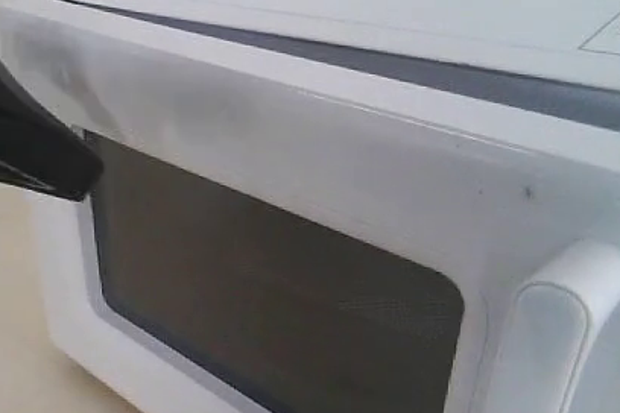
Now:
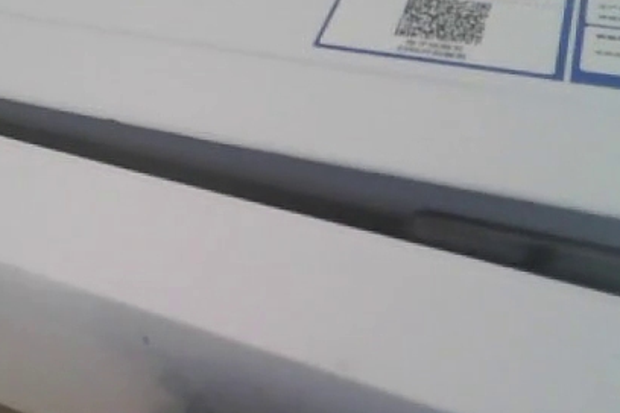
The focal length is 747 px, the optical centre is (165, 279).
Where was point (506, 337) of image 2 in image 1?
out of view
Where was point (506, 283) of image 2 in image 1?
out of view
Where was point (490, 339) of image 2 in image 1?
out of view
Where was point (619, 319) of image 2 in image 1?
out of view
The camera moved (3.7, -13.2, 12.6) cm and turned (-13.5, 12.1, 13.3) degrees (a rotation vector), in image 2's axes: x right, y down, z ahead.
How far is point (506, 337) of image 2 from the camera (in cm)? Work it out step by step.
In image 1: out of view, so can't triangulate
Depth by eye ≈ 9.3 cm
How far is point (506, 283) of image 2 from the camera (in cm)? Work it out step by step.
In image 1: out of view, so can't triangulate
Depth by eye ≈ 9.7 cm
